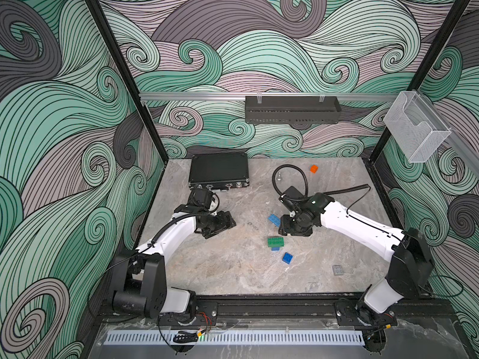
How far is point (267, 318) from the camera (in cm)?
74.1
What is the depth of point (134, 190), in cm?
98.2
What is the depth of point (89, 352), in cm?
68.7
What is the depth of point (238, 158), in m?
1.19
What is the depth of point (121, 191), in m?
0.89
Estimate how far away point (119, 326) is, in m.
0.73
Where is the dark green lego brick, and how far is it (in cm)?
(272, 242), 86.6 cm
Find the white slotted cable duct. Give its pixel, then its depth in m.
(114, 337), 0.709 m
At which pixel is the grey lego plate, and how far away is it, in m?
(338, 269), 0.831 m
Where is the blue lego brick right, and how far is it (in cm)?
(287, 258), 86.1 cm
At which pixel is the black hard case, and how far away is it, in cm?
(231, 167), 109.1 cm
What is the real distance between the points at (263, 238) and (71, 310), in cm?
65.9
